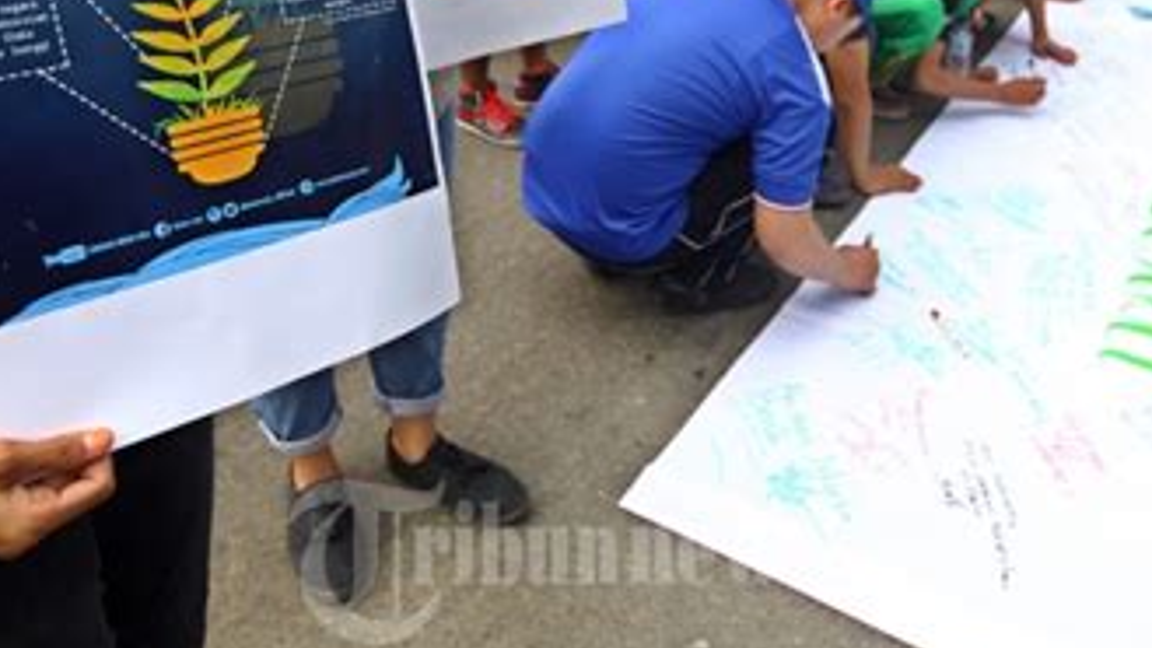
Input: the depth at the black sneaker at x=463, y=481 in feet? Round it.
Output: Somewhere near 8 ft.
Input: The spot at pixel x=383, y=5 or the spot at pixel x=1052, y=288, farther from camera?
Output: It would be the spot at pixel x=1052, y=288.
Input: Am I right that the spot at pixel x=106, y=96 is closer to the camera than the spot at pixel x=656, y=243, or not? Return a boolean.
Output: true
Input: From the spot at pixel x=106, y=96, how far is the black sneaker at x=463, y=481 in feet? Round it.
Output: approx 4 ft
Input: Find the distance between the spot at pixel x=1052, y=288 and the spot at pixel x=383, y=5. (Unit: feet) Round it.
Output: Around 6 ft.
